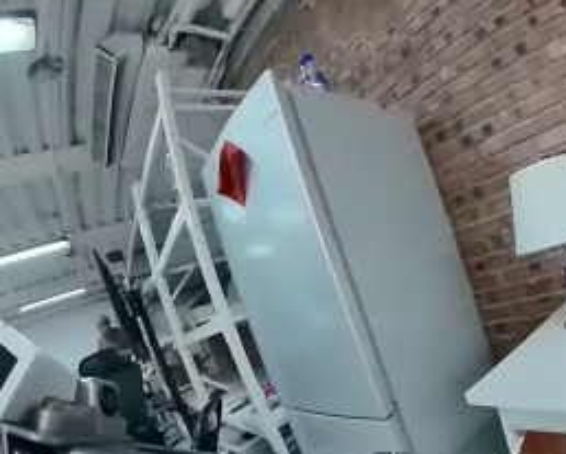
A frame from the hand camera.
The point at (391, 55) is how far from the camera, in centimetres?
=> 121.2cm.
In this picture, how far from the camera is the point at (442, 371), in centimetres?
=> 76.6cm.
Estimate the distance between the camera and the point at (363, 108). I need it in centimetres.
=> 95.7cm.
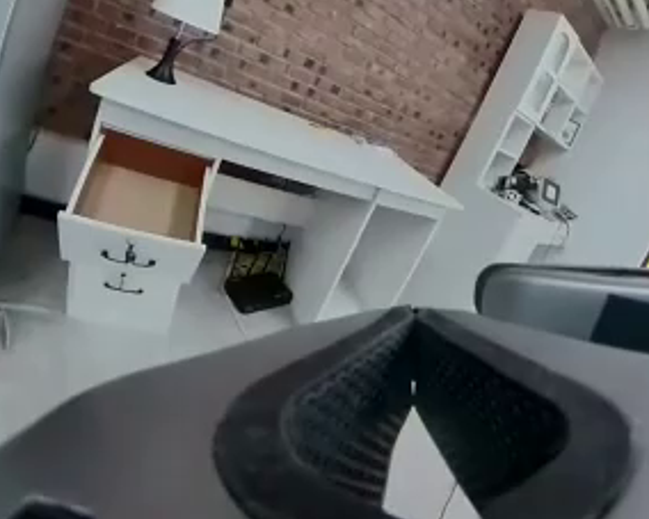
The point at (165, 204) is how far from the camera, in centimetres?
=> 94.3cm.
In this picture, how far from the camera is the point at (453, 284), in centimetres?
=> 202.8cm.
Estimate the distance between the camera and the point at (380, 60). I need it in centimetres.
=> 146.9cm.
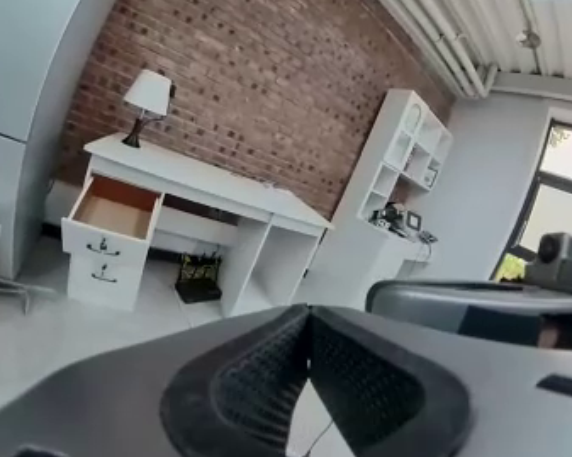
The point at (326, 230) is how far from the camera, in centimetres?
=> 237.1cm.
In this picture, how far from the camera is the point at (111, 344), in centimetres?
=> 98.9cm.
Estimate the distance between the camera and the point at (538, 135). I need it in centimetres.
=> 179.9cm.
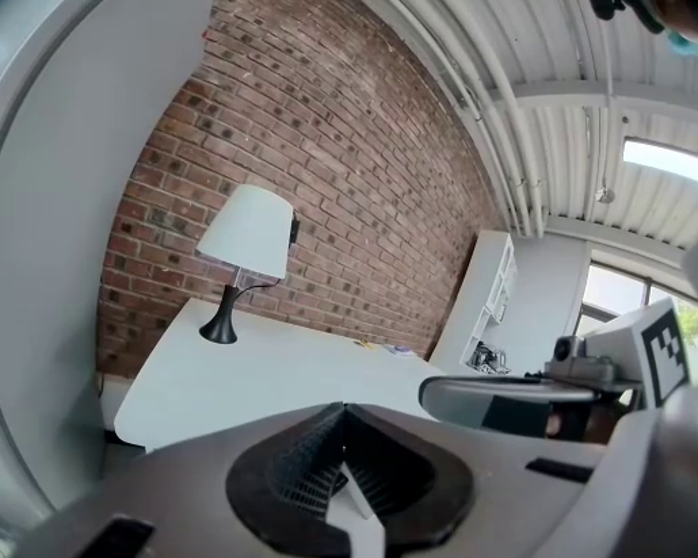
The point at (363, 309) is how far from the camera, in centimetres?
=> 114.0cm.
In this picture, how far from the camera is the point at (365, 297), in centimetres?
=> 112.8cm.
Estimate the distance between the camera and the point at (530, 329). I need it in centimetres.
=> 193.2cm.
